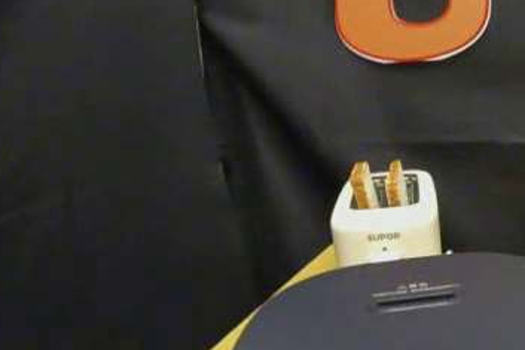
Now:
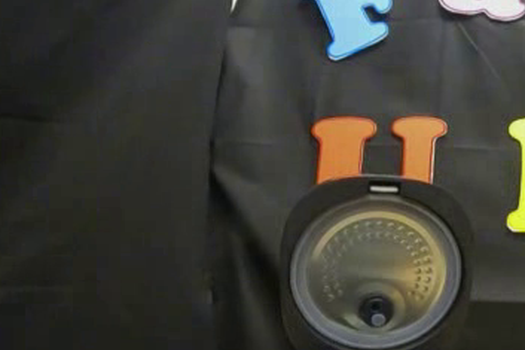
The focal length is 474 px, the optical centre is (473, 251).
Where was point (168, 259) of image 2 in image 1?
[163, 142]
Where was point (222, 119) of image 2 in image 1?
out of view
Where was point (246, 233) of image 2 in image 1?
[253, 83]
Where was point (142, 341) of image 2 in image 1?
[146, 247]
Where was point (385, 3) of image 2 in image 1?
out of view
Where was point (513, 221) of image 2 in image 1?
out of view
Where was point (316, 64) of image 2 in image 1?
out of view
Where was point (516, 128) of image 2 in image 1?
out of view
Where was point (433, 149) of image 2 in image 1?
out of view
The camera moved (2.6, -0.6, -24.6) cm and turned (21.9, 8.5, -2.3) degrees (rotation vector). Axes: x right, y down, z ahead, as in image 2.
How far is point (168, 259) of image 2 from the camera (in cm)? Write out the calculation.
Match in image 1: (163, 142)
Lens distortion: too large to triangulate
Estimated depth ≈ 86.8 cm
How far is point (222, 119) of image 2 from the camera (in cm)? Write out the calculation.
Match in image 1: out of view, so can't triangulate
Estimated depth ≈ 98.1 cm
